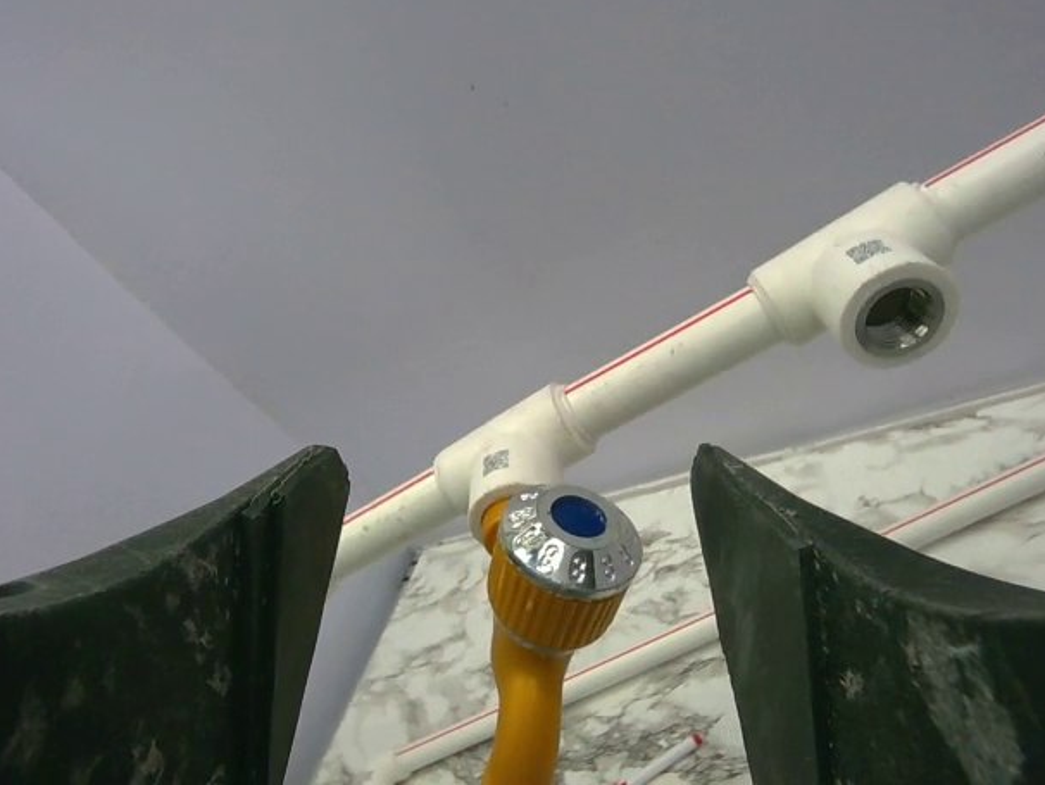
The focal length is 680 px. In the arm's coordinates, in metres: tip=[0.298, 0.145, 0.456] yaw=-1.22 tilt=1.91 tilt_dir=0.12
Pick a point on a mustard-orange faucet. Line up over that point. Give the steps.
Mustard-orange faucet: at (564, 551)
Going straight down, the gripper lands at: (611, 578)
Gap right in the image ≈ -0.007 m
Gap up in the image ≈ 0.006 m
Image right, in the arm's axes = (cos(yaw), sin(yaw)) = (cos(-1.22), sin(-1.22)) = (0.344, -0.939)
Image up, in the arm's axes = (-sin(yaw), cos(yaw)) = (0.939, 0.344)
Move = gap right × image right + gap up × image up = -0.007 × (0.344, -0.939) + 0.006 × (0.939, 0.344) = (0.003, 0.009) m
Target = tip + move = (0.298, 0.145) + (0.003, 0.009) = (0.301, 0.154) m
Distance to move = √(0.003² + 0.009²) = 0.009 m
Lined up before moving (within 0.02 m)? 0.009 < 0.02, so yes
